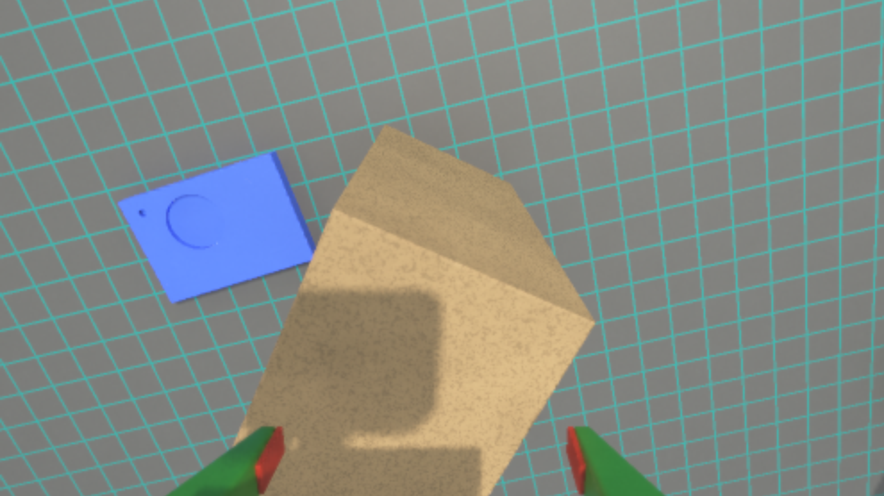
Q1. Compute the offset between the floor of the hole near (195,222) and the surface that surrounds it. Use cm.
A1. 0.4 centimeters

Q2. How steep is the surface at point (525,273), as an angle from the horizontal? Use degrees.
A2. 90 degrees

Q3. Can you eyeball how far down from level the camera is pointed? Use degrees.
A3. 71 degrees

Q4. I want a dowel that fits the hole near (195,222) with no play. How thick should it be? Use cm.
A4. 3.1 centimeters

